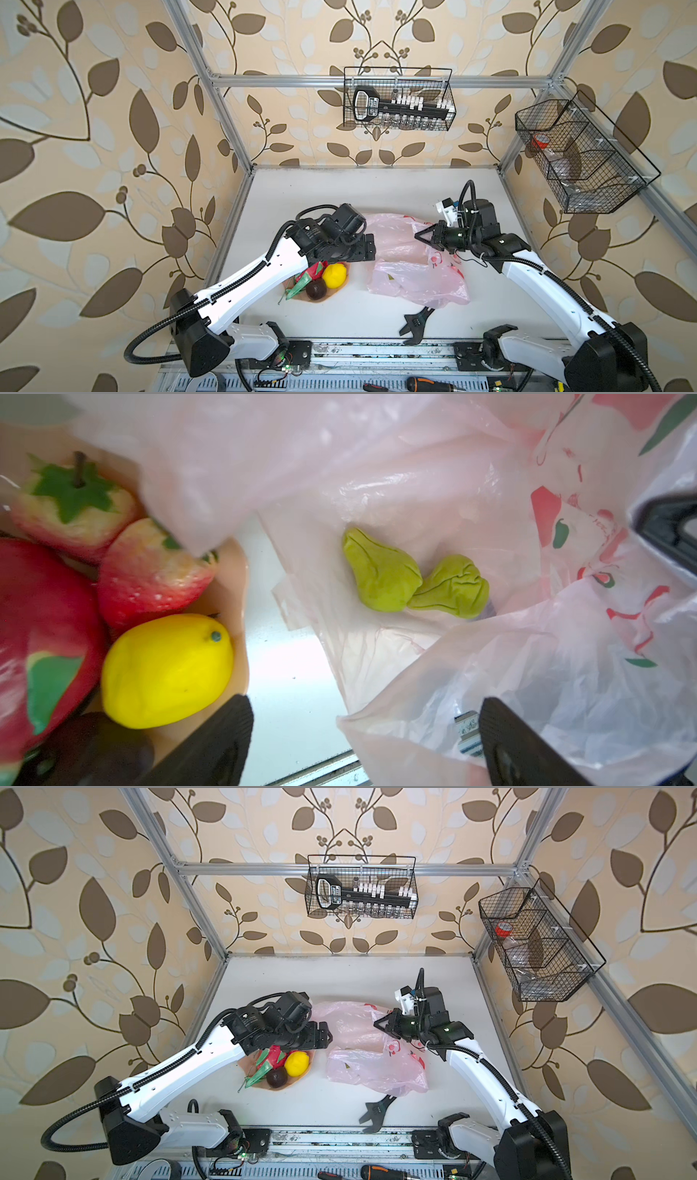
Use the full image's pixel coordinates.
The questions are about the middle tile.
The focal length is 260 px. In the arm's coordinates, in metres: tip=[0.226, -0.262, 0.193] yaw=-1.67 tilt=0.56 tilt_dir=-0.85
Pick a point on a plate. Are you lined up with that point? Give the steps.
Plate: pixel (240, 584)
Going straight down, the gripper lands at: (297, 606)
Offset right in the image ≈ -0.047 m
Offset up in the image ≈ 0.031 m
Image right, in the arm's axes = (cos(yaw), sin(yaw)) = (cos(-1.67), sin(-1.67)) = (-0.099, -0.995)
Image up, in the arm's axes = (-sin(yaw), cos(yaw)) = (0.995, -0.099)
Move = offset right * image right + offset up * image up = -0.047 * (-0.099, -0.995) + 0.031 * (0.995, -0.099) = (0.035, 0.044) m
New position = tip + move = (0.226, -0.262) + (0.035, 0.044) = (0.261, -0.218) m
Distance to move = sqrt(0.035^2 + 0.044^2) = 0.056 m
Lined up (within 0.02 m)? 0.056 >= 0.02, so no
